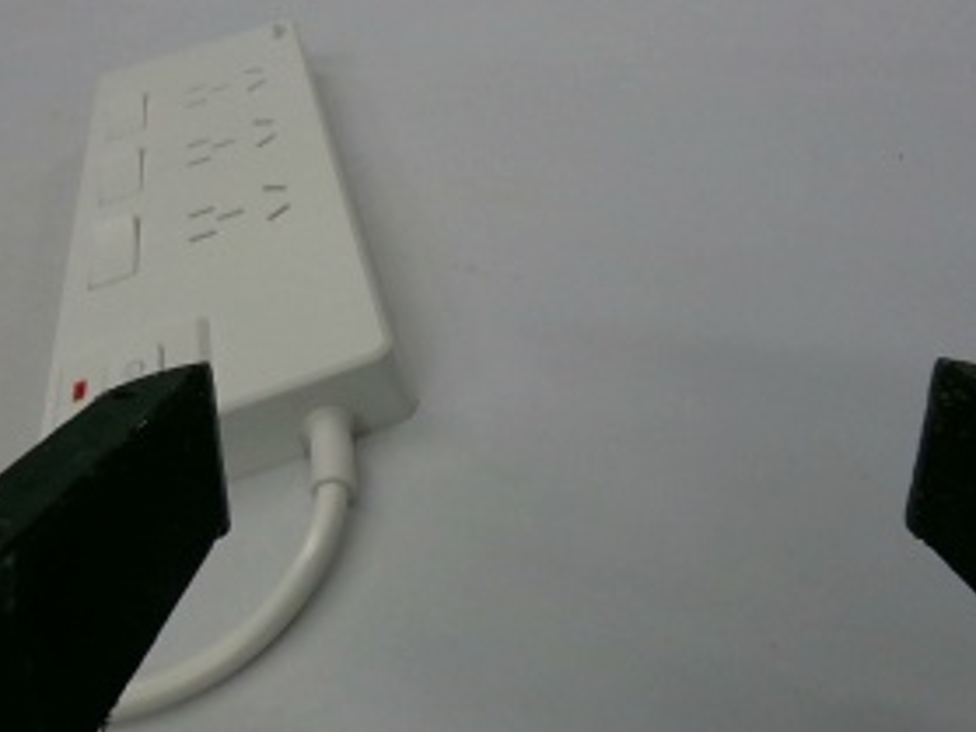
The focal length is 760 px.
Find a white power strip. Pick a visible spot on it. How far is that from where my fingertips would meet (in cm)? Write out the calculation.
Where the fingertips would meet: pixel (559, 383), depth ≈ 11.2 cm
White power strip: pixel (218, 271), depth ≈ 20.9 cm
Ahead = object depth - fingertip depth = 20.9 - 11.2 = 9.7 cm
Right of the fingertips ≈ -8.6 cm
Down from the fingertips ≈ -2.5 cm
Total distance = sqrt(ahead^2 + right^2 + down^2) = sqrt(9.7^2 + (-8.6)^2 + (-2.5)^2) = 13.2 cm
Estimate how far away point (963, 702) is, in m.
0.131
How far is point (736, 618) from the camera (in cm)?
14.7
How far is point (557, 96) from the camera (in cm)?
29.2
